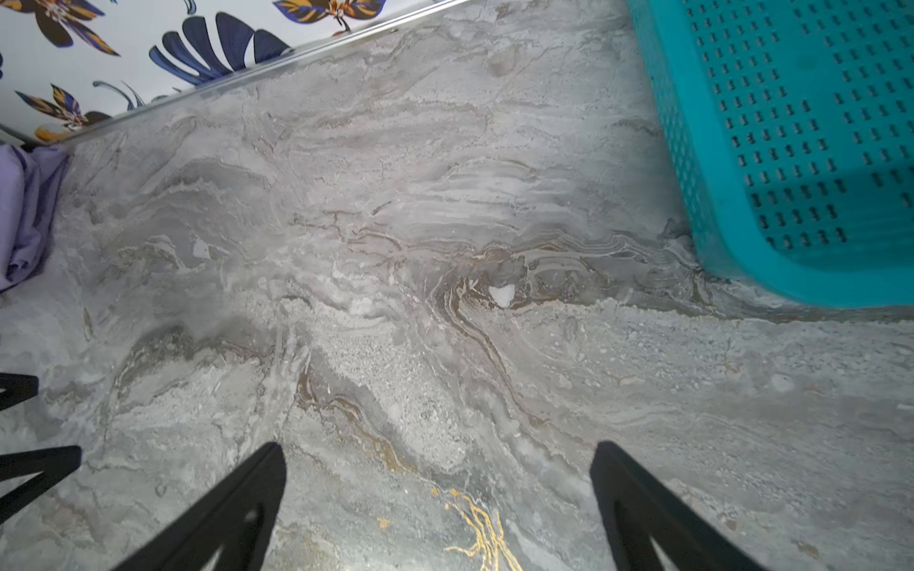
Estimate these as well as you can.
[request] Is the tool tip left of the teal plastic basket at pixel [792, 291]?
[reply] Yes
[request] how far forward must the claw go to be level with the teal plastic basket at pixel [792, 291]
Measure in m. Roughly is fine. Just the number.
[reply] 0.05
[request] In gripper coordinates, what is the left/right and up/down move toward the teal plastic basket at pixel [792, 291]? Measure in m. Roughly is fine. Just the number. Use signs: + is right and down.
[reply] [0.13, -0.03]
